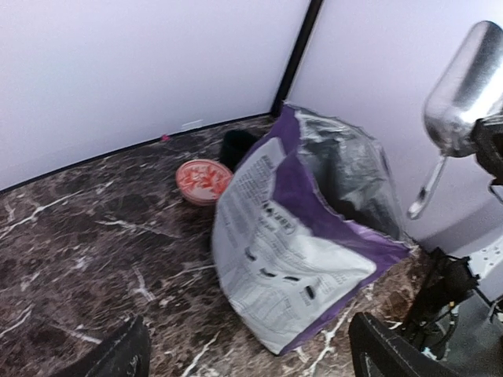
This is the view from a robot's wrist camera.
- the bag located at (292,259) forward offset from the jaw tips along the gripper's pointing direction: 13.4cm
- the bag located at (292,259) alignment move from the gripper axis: right by 4.1cm, down by 7.2cm
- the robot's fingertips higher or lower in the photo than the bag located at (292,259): lower
